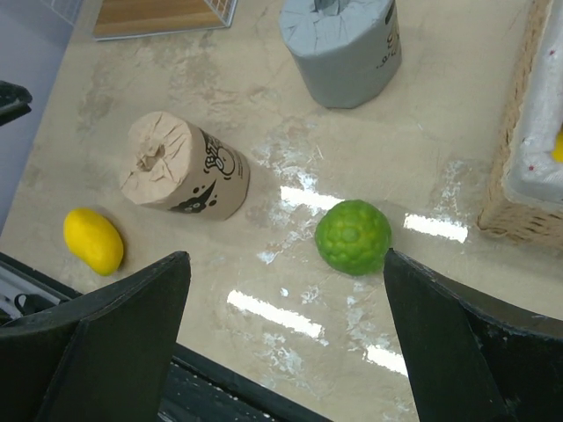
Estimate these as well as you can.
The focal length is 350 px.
1. Because of the tan paper-wrapped roll, which side of the frame is the safe lane, left or right?
right
2. If the tan paper-wrapped roll and the green fruit seen at <353, 235> swapped places, which way would the tan paper-wrapped roll have to move across the image, right or left?
right
